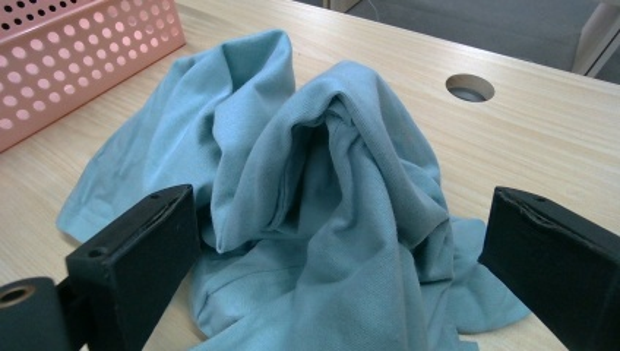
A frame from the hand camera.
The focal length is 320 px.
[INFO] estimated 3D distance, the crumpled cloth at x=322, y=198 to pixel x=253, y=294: 6.0 centimeters
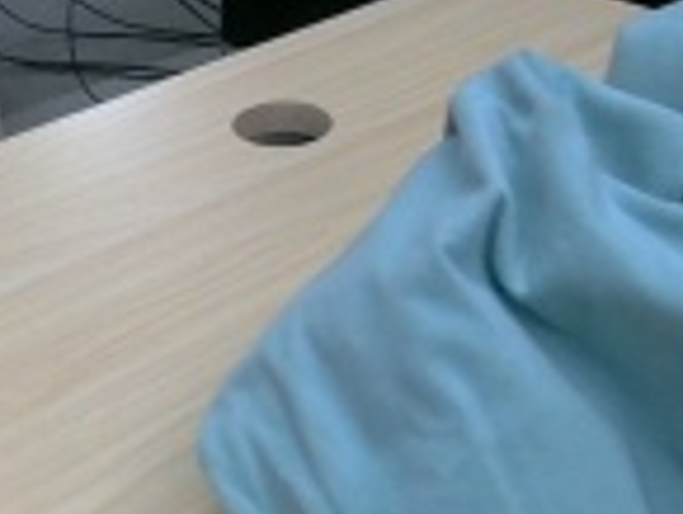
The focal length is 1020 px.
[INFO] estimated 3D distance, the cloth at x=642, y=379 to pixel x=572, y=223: 4.0 centimeters
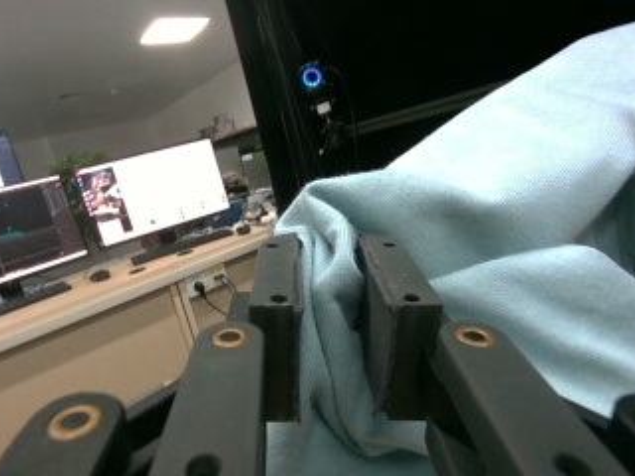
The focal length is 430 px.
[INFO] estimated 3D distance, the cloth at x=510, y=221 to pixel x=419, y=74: 116.2 centimeters
